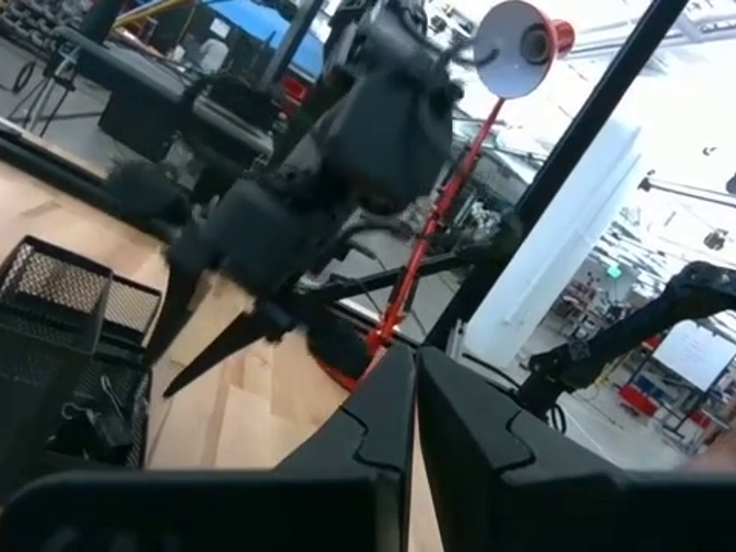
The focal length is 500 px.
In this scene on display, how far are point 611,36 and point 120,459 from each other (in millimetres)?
4542

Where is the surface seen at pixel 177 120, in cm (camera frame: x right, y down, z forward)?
(-39.7, -32.3, 103.2)

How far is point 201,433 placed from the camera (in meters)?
0.362

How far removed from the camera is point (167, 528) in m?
0.035

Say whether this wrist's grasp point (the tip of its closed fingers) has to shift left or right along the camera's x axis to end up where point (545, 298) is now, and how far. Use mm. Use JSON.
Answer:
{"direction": "right", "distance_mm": 1417}

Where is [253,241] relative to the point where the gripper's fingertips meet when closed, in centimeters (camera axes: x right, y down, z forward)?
(-7.2, -3.9, 16.0)

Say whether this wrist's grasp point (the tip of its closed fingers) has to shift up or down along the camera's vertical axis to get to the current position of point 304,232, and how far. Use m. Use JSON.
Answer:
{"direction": "up", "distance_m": 0.044}

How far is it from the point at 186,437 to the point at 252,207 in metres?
0.183

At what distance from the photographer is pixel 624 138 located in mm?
3780

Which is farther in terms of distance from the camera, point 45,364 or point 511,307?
point 511,307

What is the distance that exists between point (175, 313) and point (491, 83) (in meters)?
0.597

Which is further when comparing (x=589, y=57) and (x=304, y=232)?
(x=589, y=57)

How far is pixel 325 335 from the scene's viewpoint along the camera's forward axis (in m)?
0.305

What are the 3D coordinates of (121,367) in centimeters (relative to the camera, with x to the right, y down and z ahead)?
(-17.9, 6.6, 36.0)

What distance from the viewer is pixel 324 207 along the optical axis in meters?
0.273

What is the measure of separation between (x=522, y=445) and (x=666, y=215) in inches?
199.79

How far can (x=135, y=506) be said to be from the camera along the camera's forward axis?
0.114ft

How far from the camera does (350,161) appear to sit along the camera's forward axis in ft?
0.808

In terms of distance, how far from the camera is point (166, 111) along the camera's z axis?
1.030 meters

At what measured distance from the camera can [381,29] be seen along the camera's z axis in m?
0.293

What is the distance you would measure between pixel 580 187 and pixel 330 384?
3.838 m

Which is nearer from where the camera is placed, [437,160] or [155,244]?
[437,160]

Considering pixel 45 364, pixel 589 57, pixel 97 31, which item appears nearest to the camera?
pixel 45 364

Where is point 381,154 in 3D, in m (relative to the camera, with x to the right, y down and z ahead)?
(0.006, -0.060, 0.247)

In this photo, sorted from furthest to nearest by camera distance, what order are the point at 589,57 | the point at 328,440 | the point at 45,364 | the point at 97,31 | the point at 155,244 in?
the point at 589,57 > the point at 97,31 > the point at 155,244 > the point at 45,364 > the point at 328,440

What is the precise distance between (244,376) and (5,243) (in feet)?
0.769

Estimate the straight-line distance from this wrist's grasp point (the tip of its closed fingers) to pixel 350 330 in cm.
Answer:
20.1
